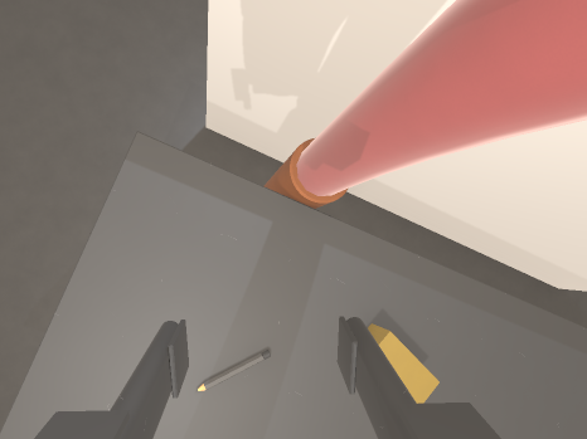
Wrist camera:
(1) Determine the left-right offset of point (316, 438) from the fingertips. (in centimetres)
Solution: Right: 7.5 centimetres.
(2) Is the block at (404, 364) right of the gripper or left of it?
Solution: Right.
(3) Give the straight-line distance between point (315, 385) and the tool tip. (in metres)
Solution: 0.348 metres.
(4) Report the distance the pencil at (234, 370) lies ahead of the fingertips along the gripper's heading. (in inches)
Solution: 9.3 inches.
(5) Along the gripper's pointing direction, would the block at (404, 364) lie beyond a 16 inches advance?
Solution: No.
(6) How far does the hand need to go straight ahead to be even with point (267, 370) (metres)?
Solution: 0.252 metres.
